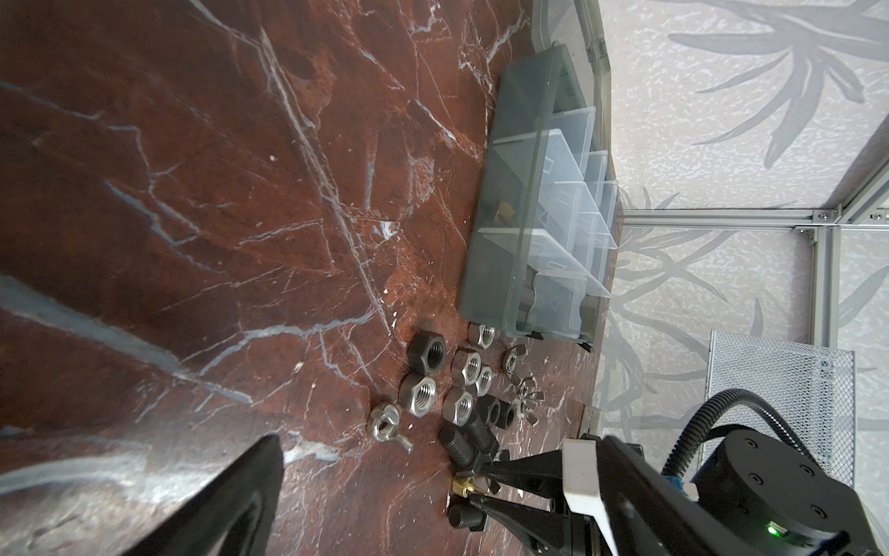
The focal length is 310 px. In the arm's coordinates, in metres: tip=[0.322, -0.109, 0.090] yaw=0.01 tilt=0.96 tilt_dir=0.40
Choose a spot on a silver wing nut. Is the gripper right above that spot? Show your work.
Silver wing nut: pixel (385, 423)
Going straight down, the gripper lands at: (297, 379)
Offset right in the picture ≈ 0.050 m
Offset up in the picture ≈ -0.044 m
Picture right, in the arm's axes = (cos(yaw), sin(yaw)) = (cos(0.01), sin(0.01)) = (1.000, 0.010)
Picture up, in the arm's axes = (-sin(yaw), cos(yaw)) = (-0.010, 1.000)
Move = offset right × picture right + offset up × picture up = 0.050 × (1.000, 0.010) + (-0.044) × (-0.010, 1.000) = (0.050, -0.043) m
Target = tip + move = (0.322, -0.109) + (0.050, -0.043) = (0.372, -0.152) m
Distance to move = √(0.050² + (-0.043)²) = 0.066 m
Lined up (within 0.02 m)? 0.066 ≥ 0.02, so no
